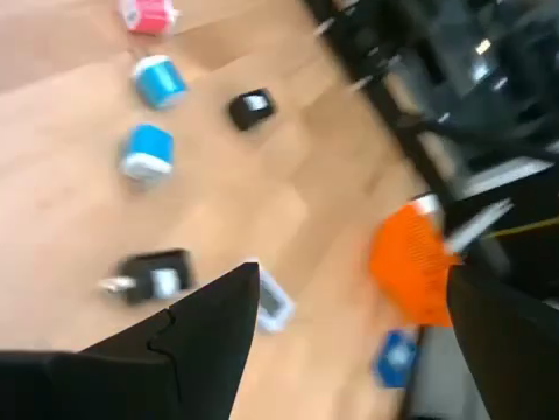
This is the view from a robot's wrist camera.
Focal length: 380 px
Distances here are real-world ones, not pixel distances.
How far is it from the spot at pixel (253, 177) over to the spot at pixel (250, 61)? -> 16.4 cm
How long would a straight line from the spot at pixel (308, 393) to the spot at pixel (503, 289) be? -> 31.4 cm
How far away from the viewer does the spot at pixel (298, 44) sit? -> 56.2 cm
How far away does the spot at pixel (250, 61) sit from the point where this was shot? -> 47.1 cm
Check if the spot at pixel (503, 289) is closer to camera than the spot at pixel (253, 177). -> Yes
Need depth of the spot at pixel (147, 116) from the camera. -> 34.5 cm
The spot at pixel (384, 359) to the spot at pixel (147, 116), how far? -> 36.5 cm
